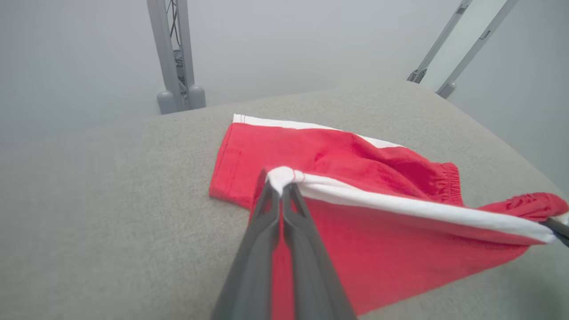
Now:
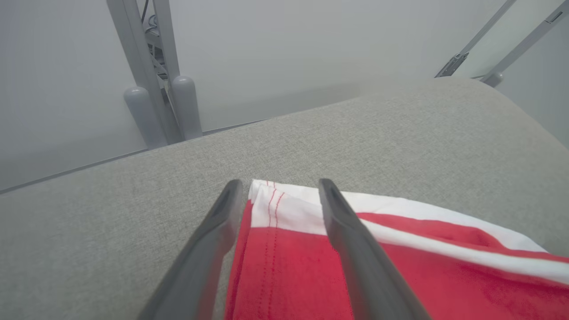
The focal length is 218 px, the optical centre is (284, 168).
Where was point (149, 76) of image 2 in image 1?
[174, 84]
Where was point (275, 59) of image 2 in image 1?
[261, 75]
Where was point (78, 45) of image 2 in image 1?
[135, 61]
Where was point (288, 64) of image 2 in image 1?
[271, 78]
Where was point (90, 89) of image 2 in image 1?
[137, 91]
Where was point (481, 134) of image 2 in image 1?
[391, 108]
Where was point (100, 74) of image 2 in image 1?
[144, 80]
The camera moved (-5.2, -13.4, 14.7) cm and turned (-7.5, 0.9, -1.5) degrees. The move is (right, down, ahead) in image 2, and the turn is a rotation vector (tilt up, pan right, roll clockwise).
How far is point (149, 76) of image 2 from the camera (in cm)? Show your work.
Match in image 1: (174, 84)
Lens distortion: small
Corrected for the turn = (174, 84) rotated by (7.5, -0.9, 1.5) degrees = (165, 45)
Shift in y = 45 - 76 = -31 px
Pixels from centre = 45 - 168 = -123 px
Depth = (focal length × move down - pixels from centre × move ahead) / shift = (218 × (-13.4) - (-123) × 14.7) / (-31) = (-2921.2 - (-1808.1)) / (-31) = -1113.1 / (-31) = 35.9 cm
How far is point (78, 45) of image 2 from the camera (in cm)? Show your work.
Match in image 1: (135, 61)
Lens distortion: too large to triangulate
Depth ≈ 27.0 cm
